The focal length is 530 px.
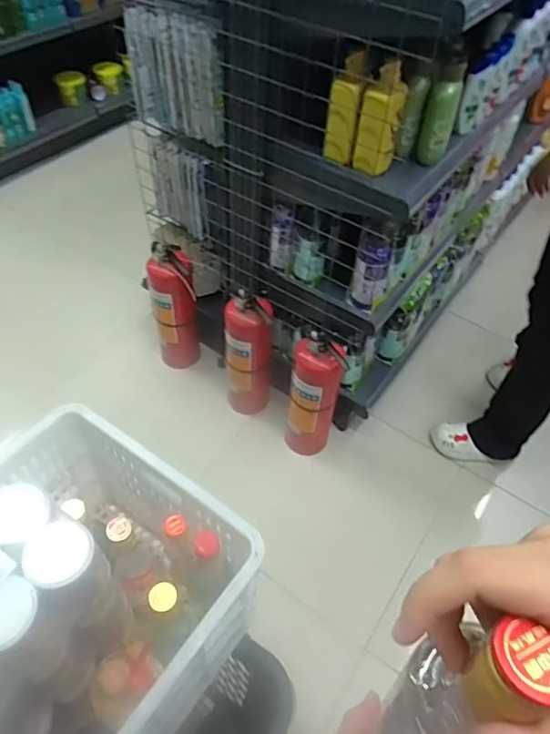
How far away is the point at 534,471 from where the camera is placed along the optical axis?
58.67 inches

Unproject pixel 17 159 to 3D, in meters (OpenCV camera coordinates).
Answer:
(-1.175, -0.947, 2.414)

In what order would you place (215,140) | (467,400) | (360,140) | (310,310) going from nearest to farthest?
(360,140), (215,140), (310,310), (467,400)

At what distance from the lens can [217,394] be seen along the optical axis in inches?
68.36

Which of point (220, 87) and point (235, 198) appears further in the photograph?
point (235, 198)

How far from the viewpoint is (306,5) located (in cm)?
91.6

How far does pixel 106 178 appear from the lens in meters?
2.50

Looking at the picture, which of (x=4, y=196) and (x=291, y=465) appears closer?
(x=291, y=465)

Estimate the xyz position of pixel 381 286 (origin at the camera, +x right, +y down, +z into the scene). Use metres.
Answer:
(0.253, -0.191, 1.250)

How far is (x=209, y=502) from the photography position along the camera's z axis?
63.3cm

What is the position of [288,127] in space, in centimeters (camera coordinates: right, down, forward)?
(2.7, -49.1, 108.2)

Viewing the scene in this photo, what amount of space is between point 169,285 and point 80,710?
3.637 feet

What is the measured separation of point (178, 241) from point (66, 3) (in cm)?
154.1

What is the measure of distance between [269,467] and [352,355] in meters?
0.49

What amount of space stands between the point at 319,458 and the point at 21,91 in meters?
2.05

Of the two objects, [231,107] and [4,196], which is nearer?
[231,107]

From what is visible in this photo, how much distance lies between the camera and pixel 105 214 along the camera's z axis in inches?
101.58

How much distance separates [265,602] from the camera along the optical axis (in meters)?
1.30

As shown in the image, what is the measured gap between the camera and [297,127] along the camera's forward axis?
1067mm

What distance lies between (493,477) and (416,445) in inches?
9.00

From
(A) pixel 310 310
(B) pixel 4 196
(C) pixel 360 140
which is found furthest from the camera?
(B) pixel 4 196

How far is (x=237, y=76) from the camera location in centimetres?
107.9

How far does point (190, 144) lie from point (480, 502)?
125.3 centimetres
